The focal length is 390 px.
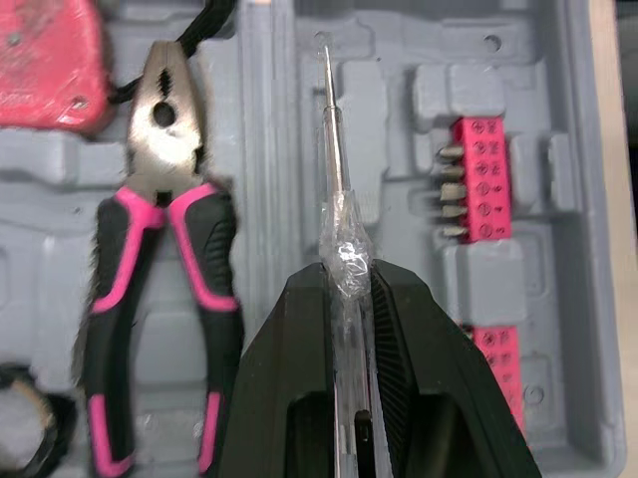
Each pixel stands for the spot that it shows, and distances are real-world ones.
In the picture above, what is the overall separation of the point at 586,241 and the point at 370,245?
0.316 ft

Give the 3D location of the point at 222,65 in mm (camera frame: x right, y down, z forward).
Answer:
(-35, -66, 144)

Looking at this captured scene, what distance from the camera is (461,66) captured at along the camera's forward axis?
144 mm

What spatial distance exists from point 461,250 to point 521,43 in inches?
3.53

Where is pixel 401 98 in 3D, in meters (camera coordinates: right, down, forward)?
(0.033, -0.056, 0.149)

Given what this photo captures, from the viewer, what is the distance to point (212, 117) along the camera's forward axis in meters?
0.143

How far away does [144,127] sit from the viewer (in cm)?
13.9

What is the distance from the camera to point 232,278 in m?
0.138

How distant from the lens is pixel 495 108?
0.143 m

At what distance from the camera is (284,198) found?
139 millimetres

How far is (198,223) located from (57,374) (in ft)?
0.244

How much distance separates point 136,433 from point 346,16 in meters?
0.177

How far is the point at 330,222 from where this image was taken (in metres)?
0.098

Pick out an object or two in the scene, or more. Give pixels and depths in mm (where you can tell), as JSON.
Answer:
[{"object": "clear screwdriver", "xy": [335, 150]}, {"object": "pliers", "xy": [159, 228], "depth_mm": 140}]

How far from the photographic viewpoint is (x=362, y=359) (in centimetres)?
8.8
